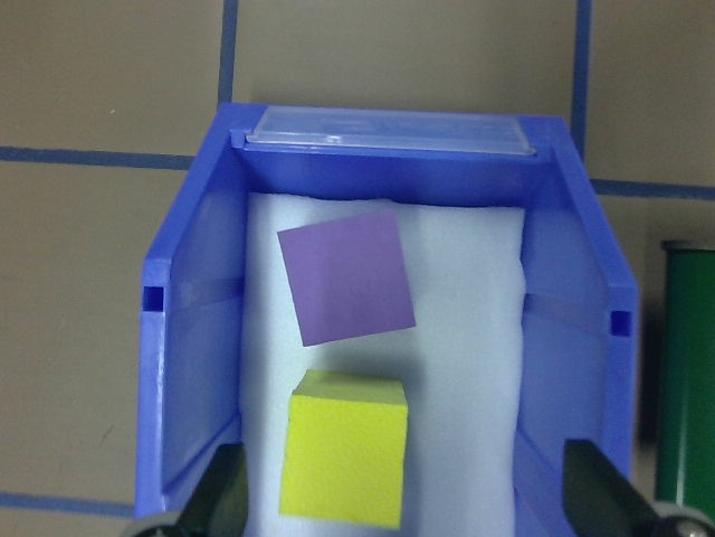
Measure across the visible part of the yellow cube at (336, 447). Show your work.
Actual size ≈ 5.7 cm
Edges: (286, 442), (403, 454)
Size in the image = √((403 - 286)² + (454 - 442)²) = 118 px
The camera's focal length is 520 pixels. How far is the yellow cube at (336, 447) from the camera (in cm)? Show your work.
Distance from the camera = focal length · actual size / size in the image = 520 · 5.7 / 118 = 25.1 cm
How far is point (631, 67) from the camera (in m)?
0.34
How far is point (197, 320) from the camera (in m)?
0.25
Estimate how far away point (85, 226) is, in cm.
35.5
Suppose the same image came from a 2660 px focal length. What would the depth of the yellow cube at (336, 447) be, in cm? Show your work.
Distance from the camera = focal length · actual size / size in the image = 2660 · 5.7 / 118 = 128.5 cm
